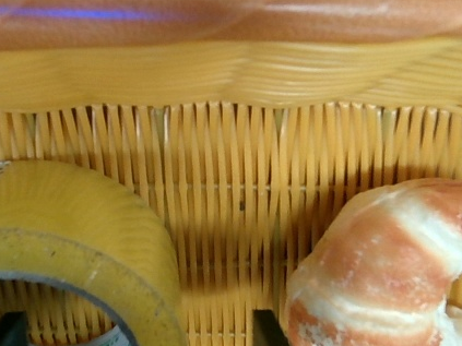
Input: To shift a zoomed-in viewing window from the croissant seen at (395, 275) over to the tape seen at (56, 221), would the window move left or right? Return JSON.
Output: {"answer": "left"}
Input: Cutting away the image from the bottom up, is the tape seen at (56, 221) gone before the croissant seen at (395, 275)? Return JSON.
Output: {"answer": "no"}
Input: A bar sliding in from the right side of the image would reach which one last, the tape seen at (56, 221) or the croissant seen at (395, 275)? Return JSON.
Output: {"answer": "the tape"}
